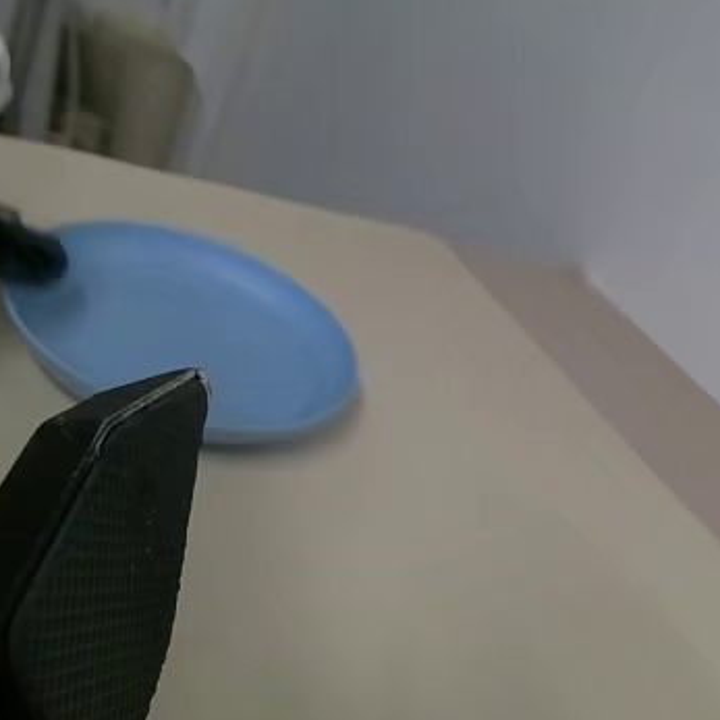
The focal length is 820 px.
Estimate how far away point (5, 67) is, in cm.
36.5
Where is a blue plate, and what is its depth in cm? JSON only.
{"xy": [191, 291], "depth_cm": 50.0}
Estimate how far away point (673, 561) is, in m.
0.478
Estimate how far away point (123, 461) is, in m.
0.074
